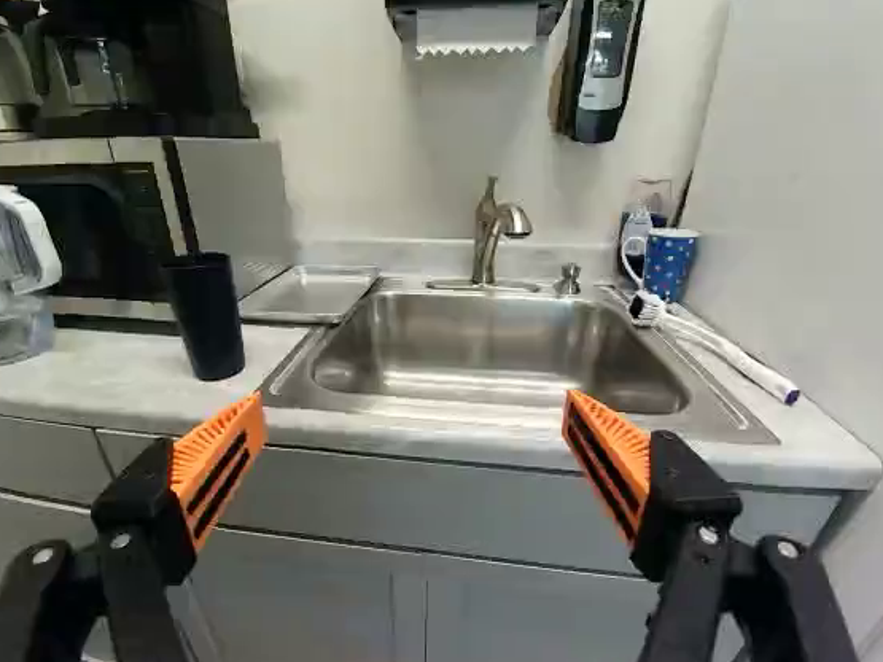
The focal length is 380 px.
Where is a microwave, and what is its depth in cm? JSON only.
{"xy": [129, 204], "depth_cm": 55.1}
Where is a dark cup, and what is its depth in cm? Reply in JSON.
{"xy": [199, 280], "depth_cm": 44.5}
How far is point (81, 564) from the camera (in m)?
0.102
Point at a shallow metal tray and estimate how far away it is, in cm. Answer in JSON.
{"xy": [306, 293], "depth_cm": 76.3}
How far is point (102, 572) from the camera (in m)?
0.095
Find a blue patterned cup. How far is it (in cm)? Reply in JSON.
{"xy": [670, 249], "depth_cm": 67.3}
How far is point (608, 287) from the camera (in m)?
0.791
